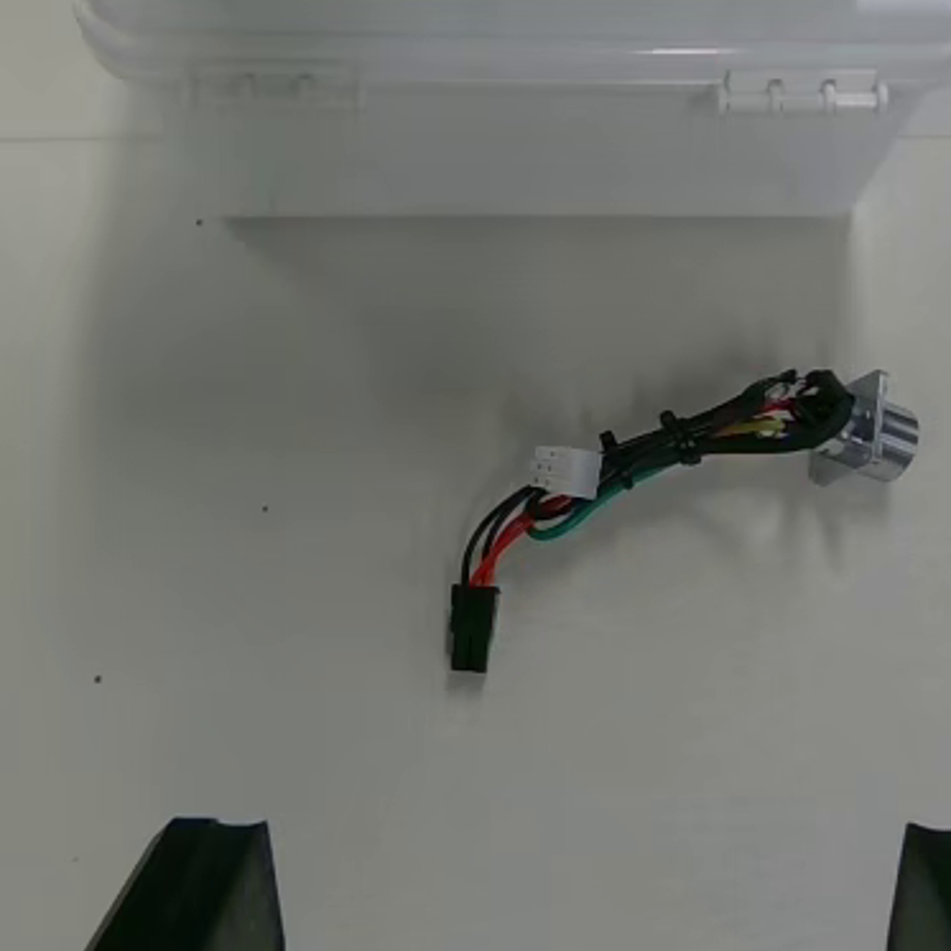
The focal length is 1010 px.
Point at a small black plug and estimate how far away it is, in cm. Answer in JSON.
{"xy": [472, 615], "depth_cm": 30.2}
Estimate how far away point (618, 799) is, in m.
0.294
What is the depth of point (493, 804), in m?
0.291
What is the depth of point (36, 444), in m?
0.321
